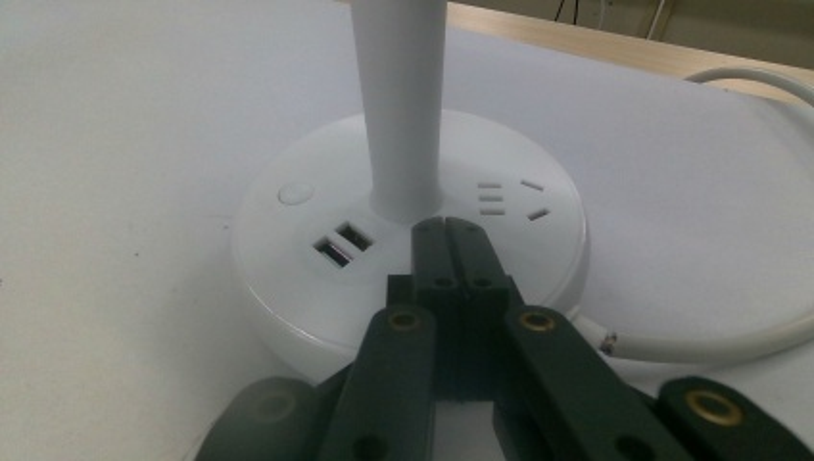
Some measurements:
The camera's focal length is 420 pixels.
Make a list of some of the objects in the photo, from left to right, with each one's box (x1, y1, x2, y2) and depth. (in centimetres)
- white desk lamp: [234, 0, 587, 380]; 12.7 cm
- white power cable: [568, 67, 814, 363]; 12.5 cm

